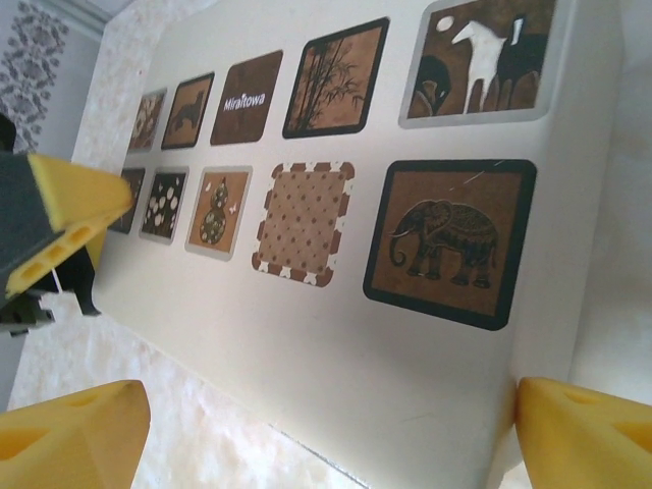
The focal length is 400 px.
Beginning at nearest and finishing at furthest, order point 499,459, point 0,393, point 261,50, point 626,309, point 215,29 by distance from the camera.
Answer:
point 499,459 → point 626,309 → point 261,50 → point 215,29 → point 0,393

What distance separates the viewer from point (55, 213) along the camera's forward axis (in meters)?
0.155

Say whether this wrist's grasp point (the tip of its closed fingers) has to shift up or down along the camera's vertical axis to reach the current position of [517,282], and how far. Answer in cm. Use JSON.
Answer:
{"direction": "up", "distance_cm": 2.8}

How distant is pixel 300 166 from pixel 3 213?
11.7cm

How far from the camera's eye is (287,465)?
0.735 ft

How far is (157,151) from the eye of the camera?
216 mm

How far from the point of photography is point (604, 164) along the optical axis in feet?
0.458

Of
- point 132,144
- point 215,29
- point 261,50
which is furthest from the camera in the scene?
point 132,144

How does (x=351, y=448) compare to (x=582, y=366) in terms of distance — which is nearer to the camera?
(x=351, y=448)

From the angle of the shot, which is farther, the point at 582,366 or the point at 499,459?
the point at 582,366

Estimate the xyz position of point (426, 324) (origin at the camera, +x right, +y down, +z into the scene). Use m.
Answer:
(0.024, 0.018, 0.095)

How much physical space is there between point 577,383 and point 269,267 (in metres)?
0.120

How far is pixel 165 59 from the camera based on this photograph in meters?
0.233

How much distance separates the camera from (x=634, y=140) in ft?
0.488

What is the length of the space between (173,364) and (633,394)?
296mm

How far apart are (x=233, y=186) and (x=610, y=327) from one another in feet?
0.488

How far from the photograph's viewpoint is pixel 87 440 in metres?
0.071

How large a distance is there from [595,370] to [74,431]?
15.9 cm

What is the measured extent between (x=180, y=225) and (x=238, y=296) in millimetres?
59

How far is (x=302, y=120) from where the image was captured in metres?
0.138

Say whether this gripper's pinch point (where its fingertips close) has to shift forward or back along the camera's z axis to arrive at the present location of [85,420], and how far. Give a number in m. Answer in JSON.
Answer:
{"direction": "back", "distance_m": 0.022}

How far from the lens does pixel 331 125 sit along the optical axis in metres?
0.127

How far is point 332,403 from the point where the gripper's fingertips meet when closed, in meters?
0.016

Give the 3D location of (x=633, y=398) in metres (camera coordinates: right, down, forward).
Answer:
(0.104, 0.051, 0.134)

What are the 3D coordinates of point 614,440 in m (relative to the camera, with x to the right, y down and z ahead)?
(0.047, 0.031, 0.064)

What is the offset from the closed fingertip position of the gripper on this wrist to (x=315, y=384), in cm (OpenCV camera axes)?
(-0.4, 0.3, 2.0)
